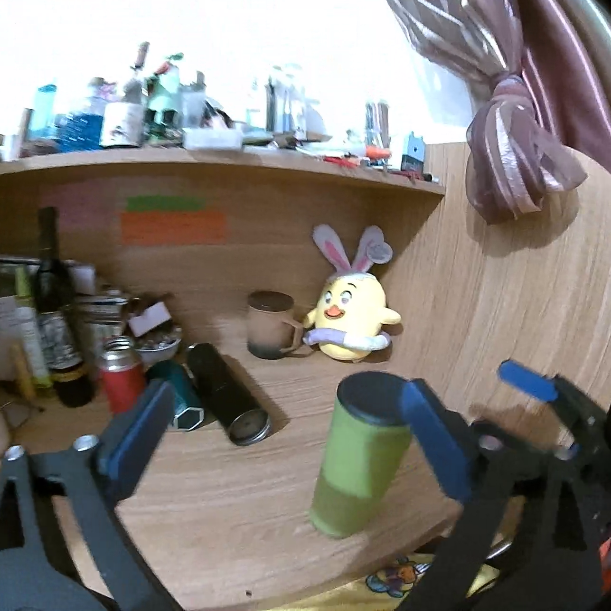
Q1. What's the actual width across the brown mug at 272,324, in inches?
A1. about 4.4in

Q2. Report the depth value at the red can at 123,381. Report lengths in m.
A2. about 0.307m

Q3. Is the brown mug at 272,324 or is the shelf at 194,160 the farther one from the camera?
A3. the brown mug

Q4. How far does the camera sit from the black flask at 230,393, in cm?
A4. about 37.4cm

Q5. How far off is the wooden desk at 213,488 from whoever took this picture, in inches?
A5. about 11.0in

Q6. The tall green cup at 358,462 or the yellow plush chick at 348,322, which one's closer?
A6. the tall green cup

